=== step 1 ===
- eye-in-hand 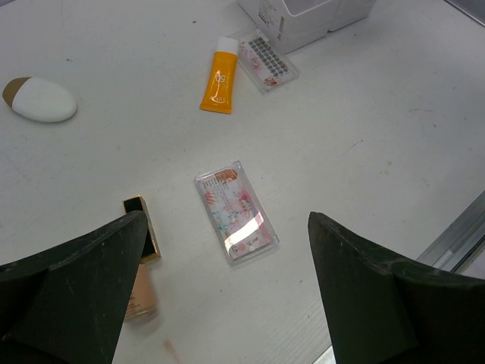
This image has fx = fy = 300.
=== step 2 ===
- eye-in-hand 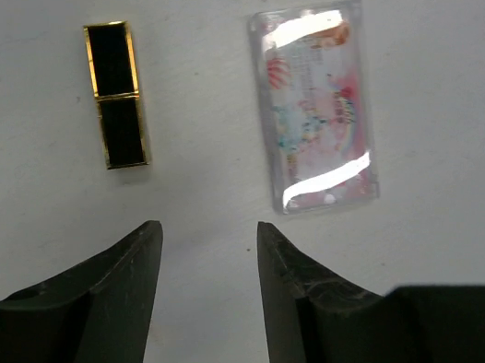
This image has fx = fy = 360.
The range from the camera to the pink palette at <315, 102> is 8 inches.
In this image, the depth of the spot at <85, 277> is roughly 3 inches.
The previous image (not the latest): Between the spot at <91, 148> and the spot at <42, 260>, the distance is 14 inches.
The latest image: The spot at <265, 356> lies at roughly 10 inches from the camera.
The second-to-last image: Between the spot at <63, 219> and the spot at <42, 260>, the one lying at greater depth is the spot at <63, 219>.
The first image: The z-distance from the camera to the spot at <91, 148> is 16 inches.
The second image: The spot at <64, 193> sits 8 inches from the camera.
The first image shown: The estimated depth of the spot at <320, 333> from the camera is 13 inches.
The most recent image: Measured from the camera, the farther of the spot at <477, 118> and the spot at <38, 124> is the spot at <477, 118>.
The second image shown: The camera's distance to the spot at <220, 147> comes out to 9 inches.
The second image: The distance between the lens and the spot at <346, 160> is 9 inches.
